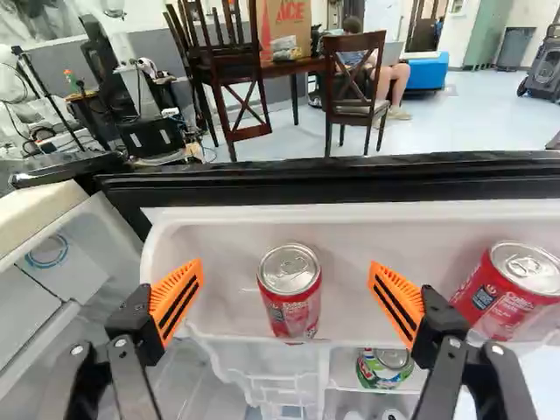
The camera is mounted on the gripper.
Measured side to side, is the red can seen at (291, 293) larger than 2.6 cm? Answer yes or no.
yes
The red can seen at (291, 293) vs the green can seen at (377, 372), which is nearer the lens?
the red can
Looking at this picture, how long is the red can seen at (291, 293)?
9.2 cm
